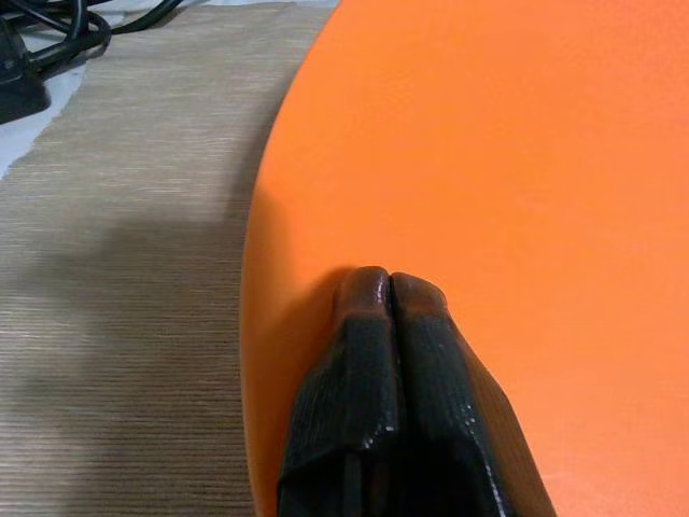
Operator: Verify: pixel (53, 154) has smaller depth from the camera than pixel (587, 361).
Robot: No.
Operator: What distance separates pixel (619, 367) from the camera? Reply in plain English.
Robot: Looks like 97 mm.
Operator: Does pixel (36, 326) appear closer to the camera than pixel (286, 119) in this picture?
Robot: No.
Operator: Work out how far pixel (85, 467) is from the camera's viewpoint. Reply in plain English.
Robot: Depth: 121 mm.
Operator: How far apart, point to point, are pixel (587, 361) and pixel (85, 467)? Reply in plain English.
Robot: I'd say 135 mm.
